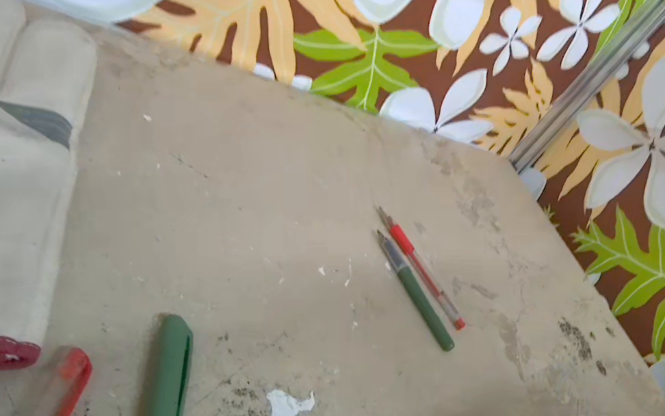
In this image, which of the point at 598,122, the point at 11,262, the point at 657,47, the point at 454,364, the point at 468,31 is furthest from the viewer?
the point at 598,122

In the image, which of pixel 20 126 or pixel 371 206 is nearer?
pixel 20 126

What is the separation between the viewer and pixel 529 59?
669mm

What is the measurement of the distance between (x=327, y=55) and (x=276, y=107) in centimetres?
11.7

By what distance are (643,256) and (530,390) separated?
0.401m

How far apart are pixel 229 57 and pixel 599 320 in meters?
0.548

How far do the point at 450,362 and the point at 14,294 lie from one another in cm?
27.6

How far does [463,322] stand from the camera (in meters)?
0.401

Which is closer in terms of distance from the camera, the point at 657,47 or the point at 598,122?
the point at 657,47

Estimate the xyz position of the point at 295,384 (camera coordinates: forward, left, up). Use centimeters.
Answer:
(29.4, 1.9, -10.3)

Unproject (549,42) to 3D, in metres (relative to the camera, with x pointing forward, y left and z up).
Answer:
(0.656, -0.328, 0.238)

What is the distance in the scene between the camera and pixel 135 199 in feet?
1.108

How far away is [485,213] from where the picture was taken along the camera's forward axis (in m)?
0.587

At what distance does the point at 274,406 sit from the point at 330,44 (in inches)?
15.73

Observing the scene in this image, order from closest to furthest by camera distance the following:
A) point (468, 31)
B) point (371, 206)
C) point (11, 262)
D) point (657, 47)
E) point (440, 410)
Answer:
point (11, 262) → point (440, 410) → point (371, 206) → point (468, 31) → point (657, 47)

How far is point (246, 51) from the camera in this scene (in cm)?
54.0

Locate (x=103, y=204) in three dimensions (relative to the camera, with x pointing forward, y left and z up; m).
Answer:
(0.323, 0.129, 0.000)

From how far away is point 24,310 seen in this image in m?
0.248

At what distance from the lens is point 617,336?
559 millimetres

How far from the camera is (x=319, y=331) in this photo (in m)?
0.331

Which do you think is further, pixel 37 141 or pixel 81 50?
pixel 81 50

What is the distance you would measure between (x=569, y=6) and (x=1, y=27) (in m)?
0.616

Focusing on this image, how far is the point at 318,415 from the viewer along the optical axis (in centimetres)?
28.6
